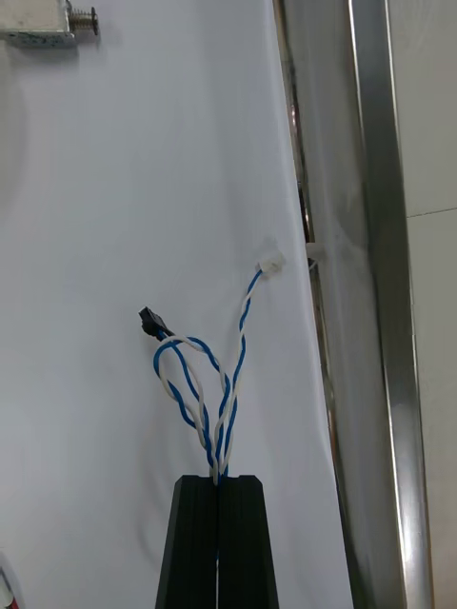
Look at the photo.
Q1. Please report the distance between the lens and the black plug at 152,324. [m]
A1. Approx. 0.134 meters.

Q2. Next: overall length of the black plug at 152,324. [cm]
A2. Approx. 1.3 centimeters.

